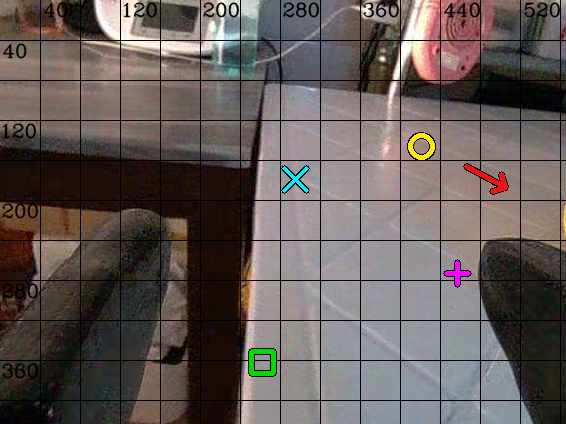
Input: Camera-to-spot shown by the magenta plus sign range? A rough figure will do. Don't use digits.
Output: three hundred eleven millimetres
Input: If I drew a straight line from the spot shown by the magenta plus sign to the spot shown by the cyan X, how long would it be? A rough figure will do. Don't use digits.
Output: one hundred seventy millimetres
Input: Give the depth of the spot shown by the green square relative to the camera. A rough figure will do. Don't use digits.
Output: two hundred twenty-six millimetres
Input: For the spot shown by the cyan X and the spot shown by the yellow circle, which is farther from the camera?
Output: the spot shown by the yellow circle
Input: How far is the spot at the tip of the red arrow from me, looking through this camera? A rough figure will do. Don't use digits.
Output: four hundred sixty-two millimetres
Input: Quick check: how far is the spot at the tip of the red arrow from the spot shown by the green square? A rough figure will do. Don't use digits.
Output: three hundred thirty-nine millimetres
